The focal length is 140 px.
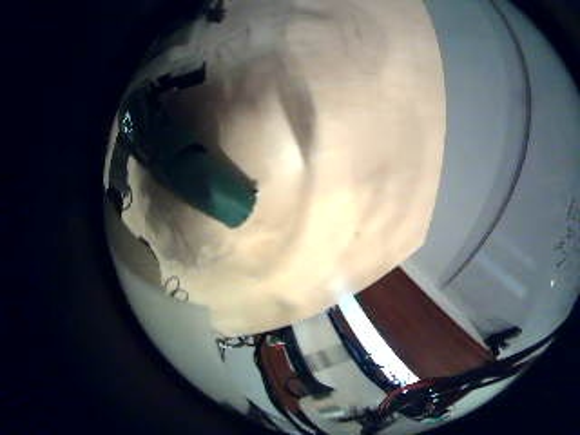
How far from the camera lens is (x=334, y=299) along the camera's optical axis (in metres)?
0.211

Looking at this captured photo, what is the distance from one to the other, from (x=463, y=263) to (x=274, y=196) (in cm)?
121.0

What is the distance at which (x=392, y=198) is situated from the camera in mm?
160

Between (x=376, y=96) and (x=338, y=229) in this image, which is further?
(x=338, y=229)

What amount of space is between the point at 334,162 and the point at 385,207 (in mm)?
89

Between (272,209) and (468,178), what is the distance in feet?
2.646

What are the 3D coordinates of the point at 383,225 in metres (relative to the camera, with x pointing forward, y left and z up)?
(0.174, -0.046, -0.045)

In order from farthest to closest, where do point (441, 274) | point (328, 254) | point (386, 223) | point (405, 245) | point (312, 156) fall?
point (441, 274)
point (405, 245)
point (386, 223)
point (328, 254)
point (312, 156)

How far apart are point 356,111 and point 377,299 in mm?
1442

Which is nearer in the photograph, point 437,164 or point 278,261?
point 278,261

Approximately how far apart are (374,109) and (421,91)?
0.073 metres

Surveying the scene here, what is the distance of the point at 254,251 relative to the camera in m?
0.101

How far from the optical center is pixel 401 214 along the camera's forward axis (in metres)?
0.186

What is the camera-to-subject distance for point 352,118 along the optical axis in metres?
0.097

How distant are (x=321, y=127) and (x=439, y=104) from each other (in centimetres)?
16.3

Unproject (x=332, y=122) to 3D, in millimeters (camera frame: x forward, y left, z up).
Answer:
(91, 11, 50)

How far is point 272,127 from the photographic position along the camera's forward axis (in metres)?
0.074

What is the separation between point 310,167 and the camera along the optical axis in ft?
0.321

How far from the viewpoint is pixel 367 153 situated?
11.6 centimetres

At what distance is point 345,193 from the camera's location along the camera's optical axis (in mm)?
123

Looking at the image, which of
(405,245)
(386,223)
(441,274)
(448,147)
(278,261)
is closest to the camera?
(278,261)

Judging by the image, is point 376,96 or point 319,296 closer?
point 376,96

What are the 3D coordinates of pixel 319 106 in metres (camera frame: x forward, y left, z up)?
(0.082, 0.019, 0.058)
